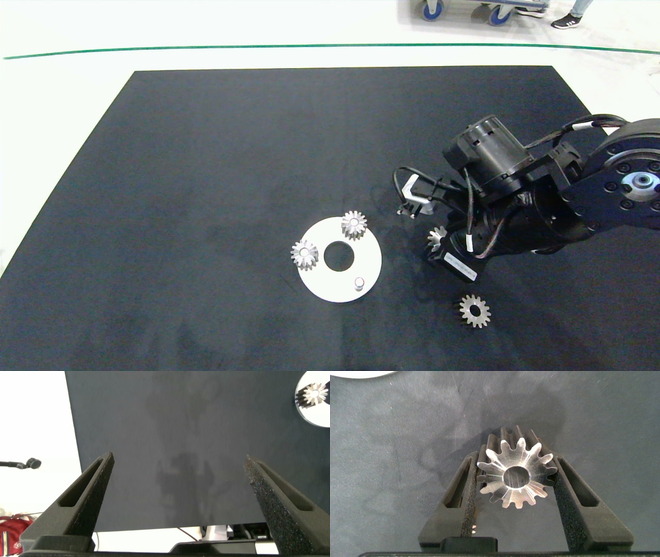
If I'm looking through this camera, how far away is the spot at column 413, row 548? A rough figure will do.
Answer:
It's 21 cm away.
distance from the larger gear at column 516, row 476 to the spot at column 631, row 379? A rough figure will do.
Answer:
Looks like 12 cm.
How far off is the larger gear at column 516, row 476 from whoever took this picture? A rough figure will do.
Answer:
I'd say 10 cm.
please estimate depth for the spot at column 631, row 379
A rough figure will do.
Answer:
Somewhere near 13 cm.
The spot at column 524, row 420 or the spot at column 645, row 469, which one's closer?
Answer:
The spot at column 524, row 420.
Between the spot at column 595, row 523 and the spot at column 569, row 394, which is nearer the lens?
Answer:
The spot at column 595, row 523, by the look of it.
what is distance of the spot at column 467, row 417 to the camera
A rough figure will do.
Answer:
Somewhere near 14 cm.
